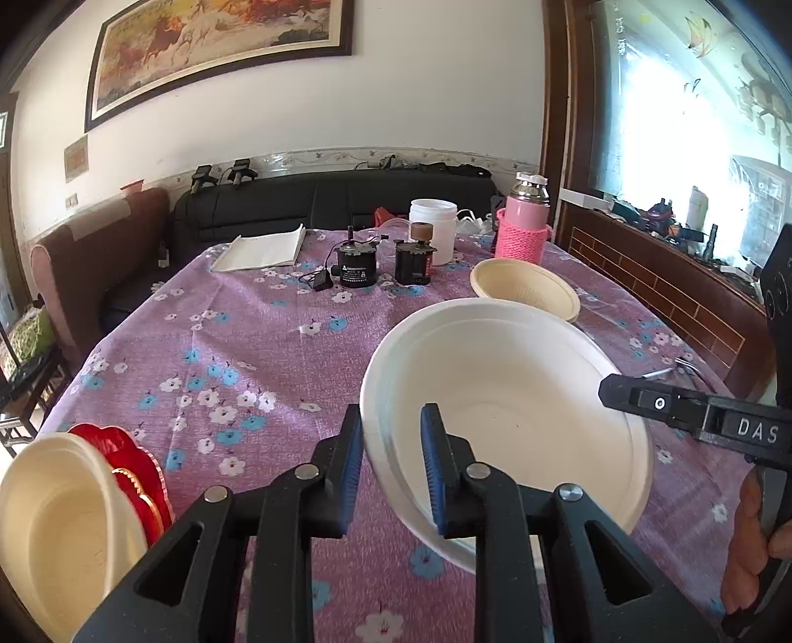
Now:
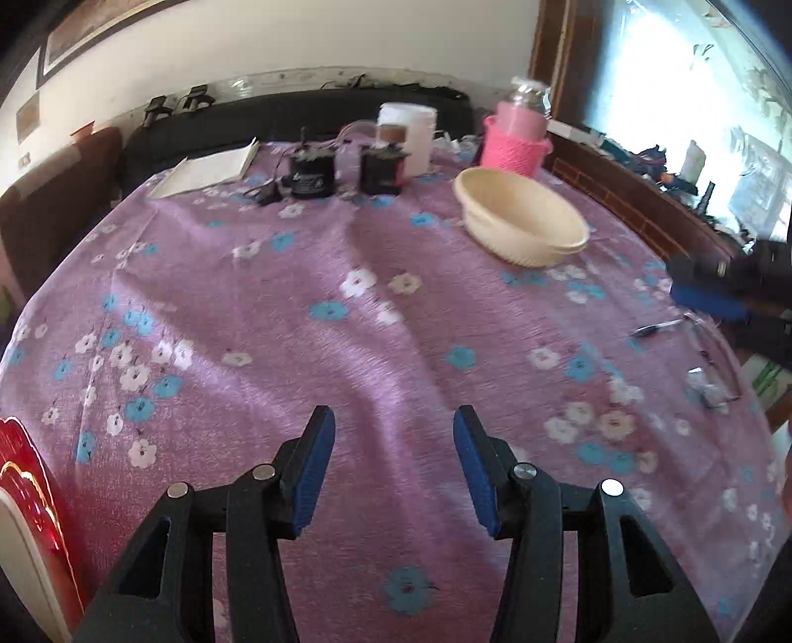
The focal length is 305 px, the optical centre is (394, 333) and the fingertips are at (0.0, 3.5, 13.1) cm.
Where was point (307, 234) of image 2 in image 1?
[357, 319]
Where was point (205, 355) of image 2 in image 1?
[285, 403]
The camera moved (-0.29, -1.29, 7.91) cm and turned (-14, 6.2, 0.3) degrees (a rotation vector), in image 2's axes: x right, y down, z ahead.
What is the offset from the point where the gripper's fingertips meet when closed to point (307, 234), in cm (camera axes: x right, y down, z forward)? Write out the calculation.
Match in image 1: (357, 319)
Lens distortion: too large to triangulate
Depth by eye ≈ 24.9 cm
Right of the camera ≈ -7.6 cm
Down from the camera ≈ -8.6 cm
From the fingertips = (right, down, depth) − fingertips = (-7.6, -8.6, 24.9) − (0.0, 3.5, 13.1) = (-7.6, -12.1, 11.8) cm
If I closed now, would that point be between the fingertips? no
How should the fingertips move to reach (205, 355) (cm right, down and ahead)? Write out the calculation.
Match in image 1: (285, 403)
Lens distortion: too large to triangulate
Depth by eye ≈ 16.2 cm
Right of the camera ≈ -11.7 cm
Down from the camera ≈ 1.4 cm
From the fingertips = (right, down, depth) − fingertips = (-11.7, 1.4, 16.2) − (0.0, 3.5, 13.1) = (-11.7, -2.1, 3.1) cm
If I closed now, would that point be between the fingertips? no
